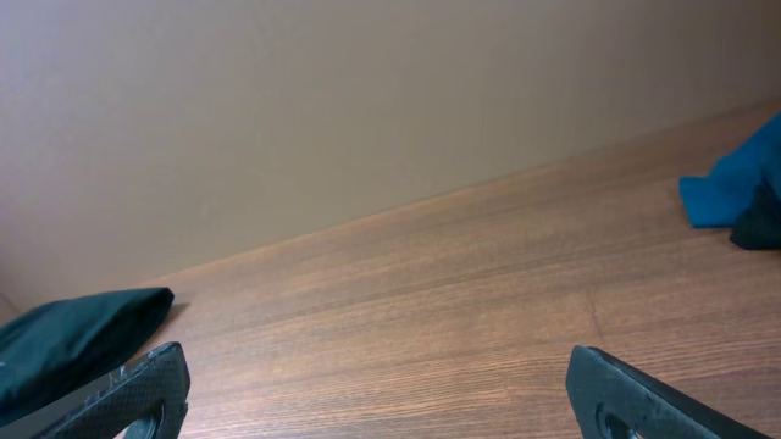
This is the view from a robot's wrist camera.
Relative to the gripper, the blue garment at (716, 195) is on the right.
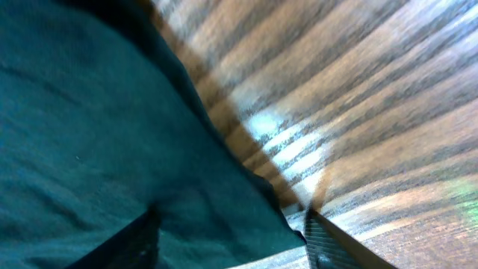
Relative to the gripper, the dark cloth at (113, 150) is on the left.
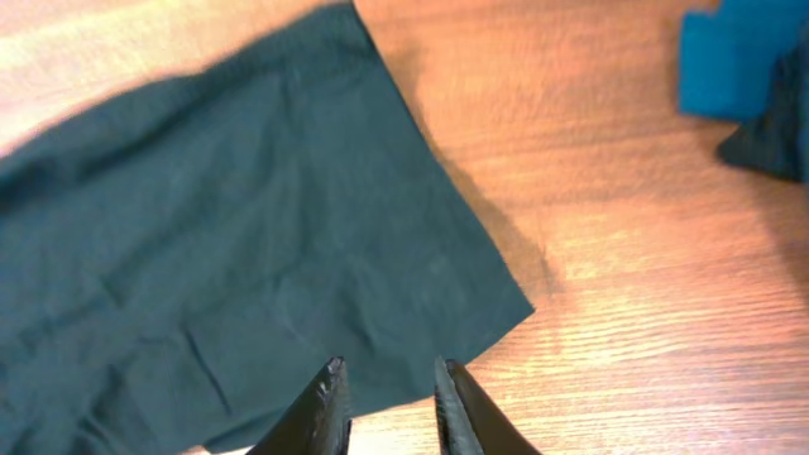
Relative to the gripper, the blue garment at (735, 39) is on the right.
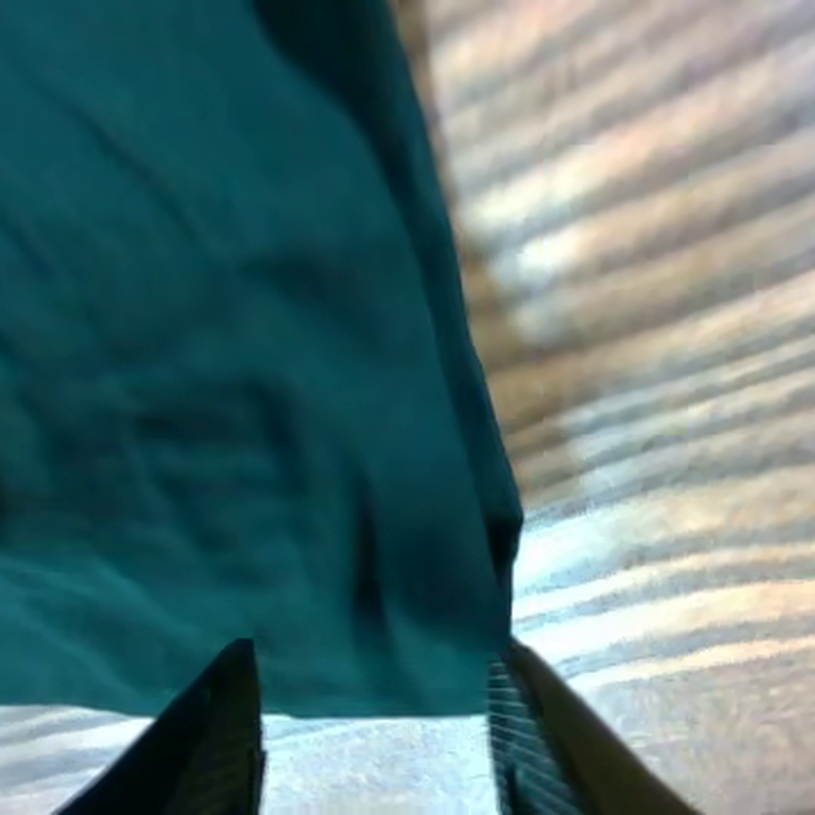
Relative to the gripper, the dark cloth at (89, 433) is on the left.
